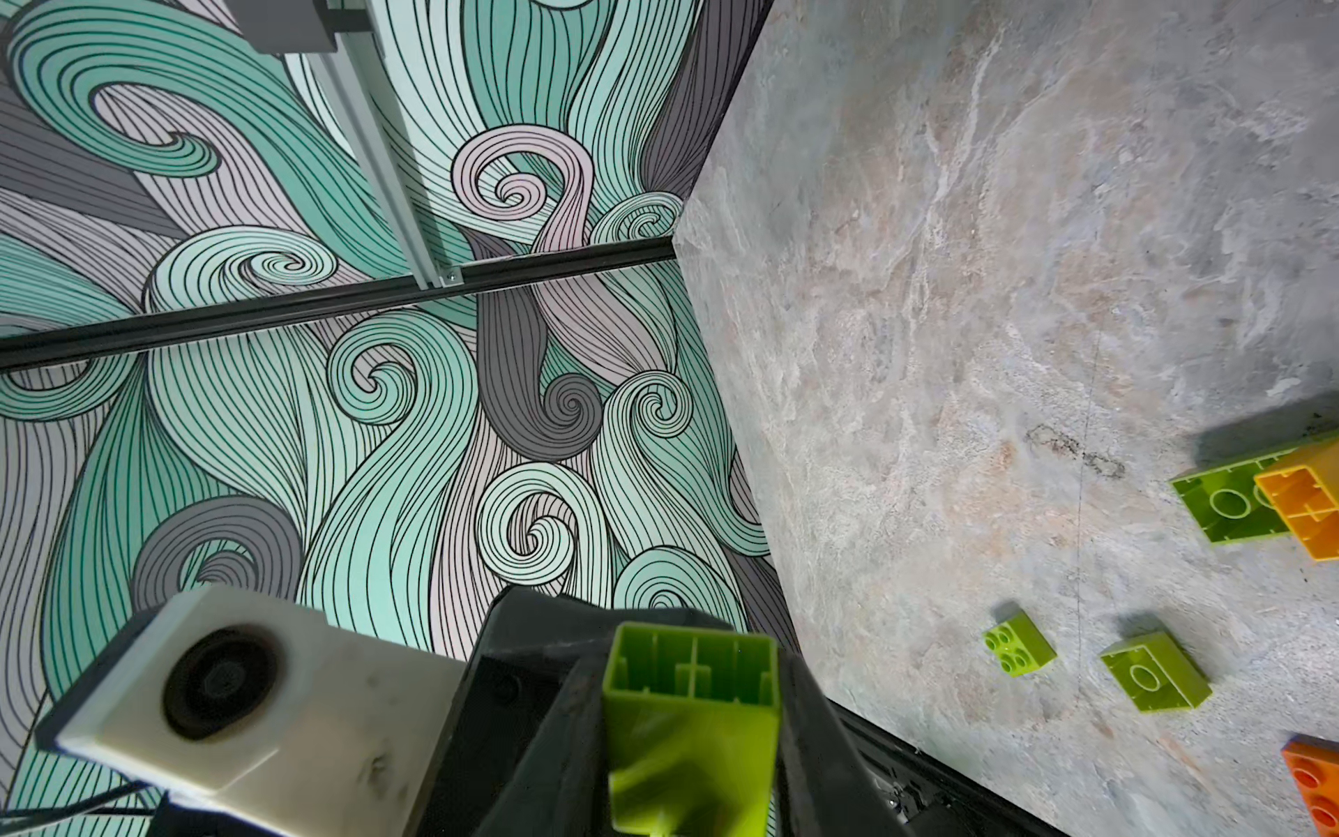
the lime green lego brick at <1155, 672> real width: 4 centimetres.
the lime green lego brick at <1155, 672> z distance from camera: 26 centimetres.
